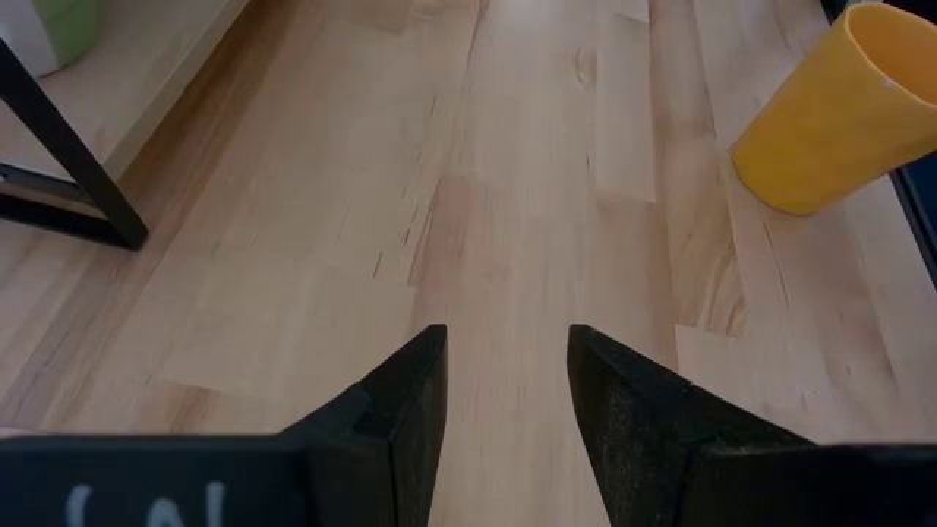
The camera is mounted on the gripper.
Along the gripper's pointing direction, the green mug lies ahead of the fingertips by 10 centimeters.
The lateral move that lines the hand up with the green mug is 17 centimeters left.
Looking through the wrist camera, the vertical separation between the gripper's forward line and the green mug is 8 centimeters up.
